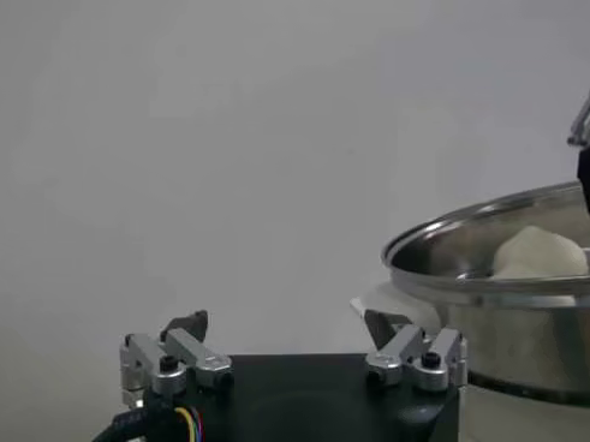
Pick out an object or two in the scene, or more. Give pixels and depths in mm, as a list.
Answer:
- steamer [528, 294]: 223 mm

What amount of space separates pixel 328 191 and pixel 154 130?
287 mm

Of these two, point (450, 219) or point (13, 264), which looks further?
point (13, 264)

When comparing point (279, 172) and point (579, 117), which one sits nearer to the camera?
point (579, 117)

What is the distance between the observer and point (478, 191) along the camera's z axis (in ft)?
2.165

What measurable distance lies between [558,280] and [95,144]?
23.49 inches

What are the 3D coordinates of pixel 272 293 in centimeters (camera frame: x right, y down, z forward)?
(-3.8, 11.8, 64.2)

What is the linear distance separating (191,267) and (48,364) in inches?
11.39

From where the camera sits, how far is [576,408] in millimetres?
221

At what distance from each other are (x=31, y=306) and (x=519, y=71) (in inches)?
33.98

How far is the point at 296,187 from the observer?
0.628 meters

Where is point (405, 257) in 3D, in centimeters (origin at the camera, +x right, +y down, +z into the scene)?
(10.9, 3.6, 40.1)

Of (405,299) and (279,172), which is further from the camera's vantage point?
(279,172)

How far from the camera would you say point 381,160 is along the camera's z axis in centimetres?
63.8

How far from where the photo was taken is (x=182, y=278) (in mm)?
623

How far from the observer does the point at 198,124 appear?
600 millimetres

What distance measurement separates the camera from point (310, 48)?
1.999 ft

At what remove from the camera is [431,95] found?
63.6 cm
